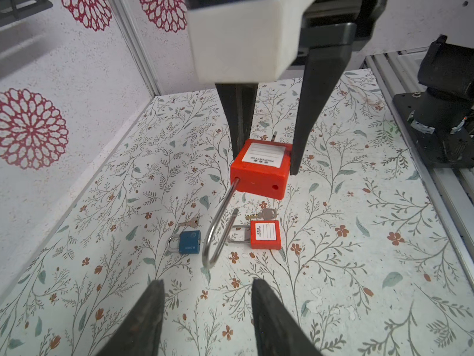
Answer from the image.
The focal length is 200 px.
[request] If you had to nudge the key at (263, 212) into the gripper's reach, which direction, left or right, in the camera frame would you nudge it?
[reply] Left.
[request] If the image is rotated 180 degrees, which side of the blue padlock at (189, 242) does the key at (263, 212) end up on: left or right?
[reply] Left.
